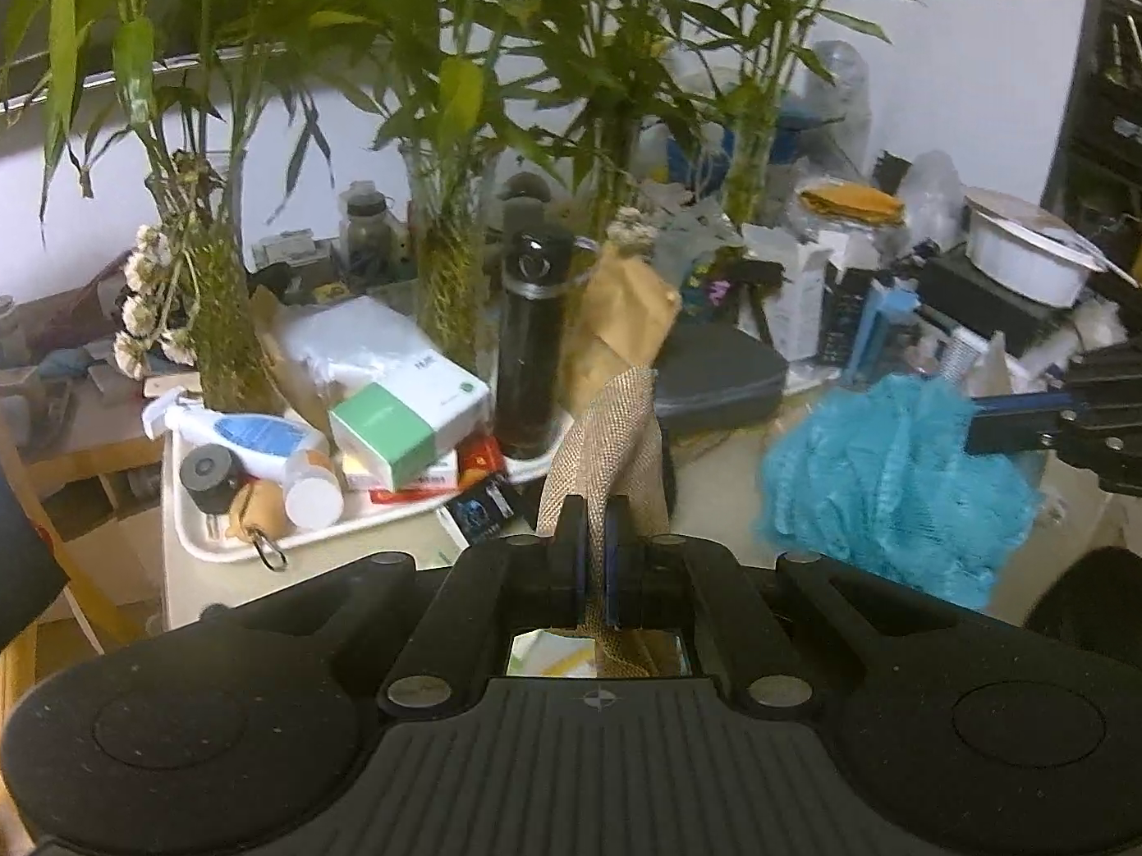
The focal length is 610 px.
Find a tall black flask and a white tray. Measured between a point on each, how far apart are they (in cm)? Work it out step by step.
Tall black flask: at (537, 254), depth: about 52.0 cm
White tray: at (217, 547), depth: about 45.6 cm
Offset across the image: about 39.0 cm
Depth offset = 52.0 - 45.6 = 6.4 cm
Straight-line distance = sqrt(offset across the image^2 + depth offset^2) = sqrt(39.0^2 + 6.4^2) = 39.5 cm
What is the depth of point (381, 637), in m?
0.074
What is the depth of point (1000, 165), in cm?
112.6
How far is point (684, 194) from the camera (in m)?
1.121
